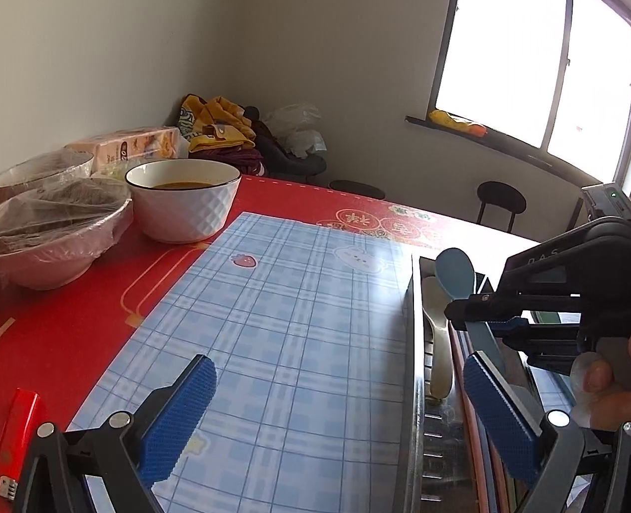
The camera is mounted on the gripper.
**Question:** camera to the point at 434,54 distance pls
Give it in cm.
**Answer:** approximately 102.5 centimetres

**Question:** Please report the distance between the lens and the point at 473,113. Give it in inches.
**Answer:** approximately 47.7 inches

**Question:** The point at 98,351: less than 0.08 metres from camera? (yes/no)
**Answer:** no

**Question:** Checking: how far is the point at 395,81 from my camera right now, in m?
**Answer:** approximately 1.101 metres

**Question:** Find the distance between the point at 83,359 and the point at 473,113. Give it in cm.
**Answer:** approximately 158.3 centimetres

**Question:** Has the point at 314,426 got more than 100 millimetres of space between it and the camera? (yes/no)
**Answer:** yes

